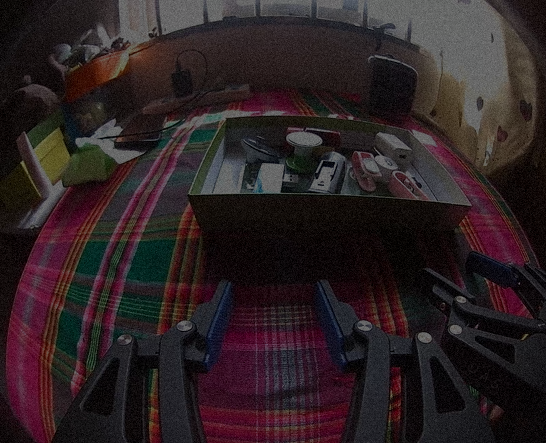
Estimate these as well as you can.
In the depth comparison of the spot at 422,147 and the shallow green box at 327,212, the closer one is the shallow green box at 327,212.
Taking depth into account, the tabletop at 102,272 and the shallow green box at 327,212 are 7.4 inches apart.
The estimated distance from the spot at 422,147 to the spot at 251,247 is 9.2 inches.
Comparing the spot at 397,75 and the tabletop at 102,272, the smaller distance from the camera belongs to the tabletop at 102,272.
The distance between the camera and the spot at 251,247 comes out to 5.8 inches.
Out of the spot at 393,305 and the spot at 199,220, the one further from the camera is the spot at 199,220.
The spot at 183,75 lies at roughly 13.5 inches from the camera.
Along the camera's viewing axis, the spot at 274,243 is 5.9 inches out.
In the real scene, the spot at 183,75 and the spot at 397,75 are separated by 17.7 inches, point to point.
